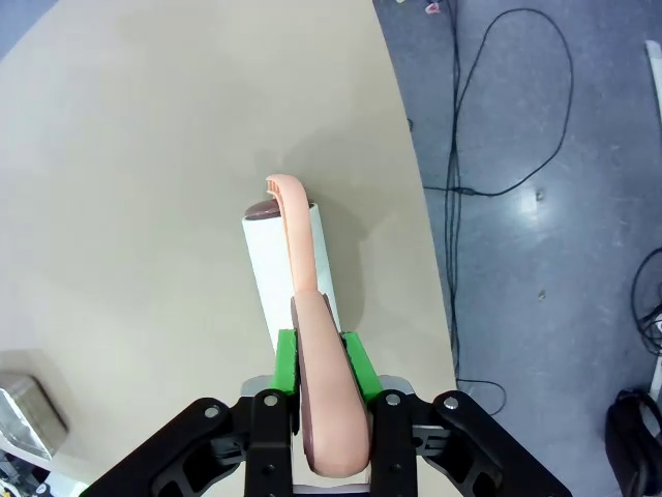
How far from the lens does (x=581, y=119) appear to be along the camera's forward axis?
35.72 inches

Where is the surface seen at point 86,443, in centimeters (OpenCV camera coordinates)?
(-35.1, 26.7, 40.2)

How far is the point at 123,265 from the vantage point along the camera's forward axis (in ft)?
0.90

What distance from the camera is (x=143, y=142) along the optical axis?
23.7cm

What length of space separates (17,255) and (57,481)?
79.6cm

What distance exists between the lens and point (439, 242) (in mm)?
1126

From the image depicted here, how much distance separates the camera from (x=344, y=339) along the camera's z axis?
0.14m

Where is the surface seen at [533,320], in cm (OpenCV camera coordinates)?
(68.9, 22.3, 114.9)

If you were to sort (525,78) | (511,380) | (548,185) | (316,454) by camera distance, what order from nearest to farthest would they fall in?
(316,454), (525,78), (548,185), (511,380)

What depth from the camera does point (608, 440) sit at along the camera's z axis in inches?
45.57

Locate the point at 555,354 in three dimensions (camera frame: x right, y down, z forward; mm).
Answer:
(821, 364, 1175)

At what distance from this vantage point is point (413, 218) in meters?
0.22

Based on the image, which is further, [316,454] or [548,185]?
[548,185]

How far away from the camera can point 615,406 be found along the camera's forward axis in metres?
1.19

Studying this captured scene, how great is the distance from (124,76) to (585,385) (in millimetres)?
1656

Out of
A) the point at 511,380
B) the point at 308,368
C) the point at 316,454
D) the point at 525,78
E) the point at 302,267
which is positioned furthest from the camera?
the point at 511,380

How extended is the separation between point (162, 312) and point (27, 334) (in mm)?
255

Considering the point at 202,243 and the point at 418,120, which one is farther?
the point at 418,120

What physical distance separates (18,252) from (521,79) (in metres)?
1.19

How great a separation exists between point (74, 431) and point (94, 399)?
126 millimetres

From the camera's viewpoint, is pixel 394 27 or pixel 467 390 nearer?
pixel 394 27

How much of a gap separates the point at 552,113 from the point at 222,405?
1.17 meters

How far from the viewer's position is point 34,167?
263 millimetres
